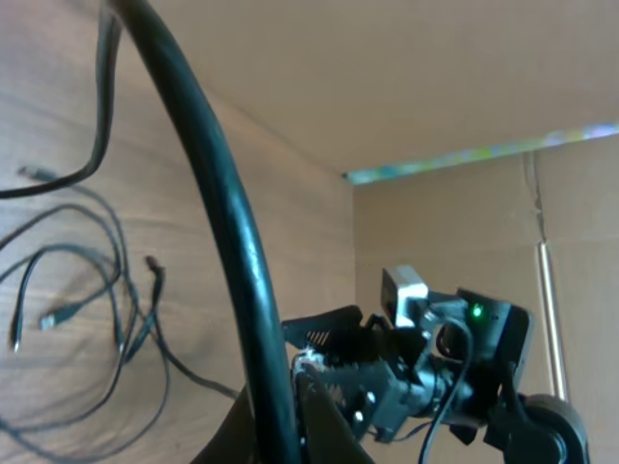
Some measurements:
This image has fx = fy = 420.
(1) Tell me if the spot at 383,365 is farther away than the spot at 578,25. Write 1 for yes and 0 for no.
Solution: 0
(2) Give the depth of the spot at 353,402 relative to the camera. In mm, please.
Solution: 329 millimetres
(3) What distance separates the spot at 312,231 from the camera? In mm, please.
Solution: 970 millimetres
